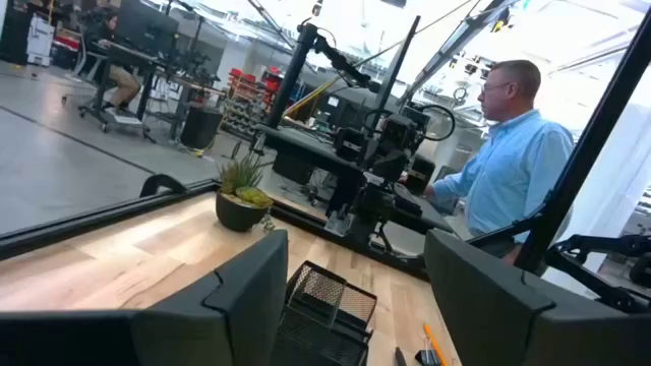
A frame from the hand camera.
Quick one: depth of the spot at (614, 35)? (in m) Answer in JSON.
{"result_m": 3.2}

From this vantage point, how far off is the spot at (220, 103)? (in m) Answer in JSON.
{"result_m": 3.9}

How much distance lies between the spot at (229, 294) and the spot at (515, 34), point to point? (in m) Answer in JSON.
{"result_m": 4.2}

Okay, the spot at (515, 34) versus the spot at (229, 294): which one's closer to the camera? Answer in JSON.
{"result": "spot at (229, 294)"}

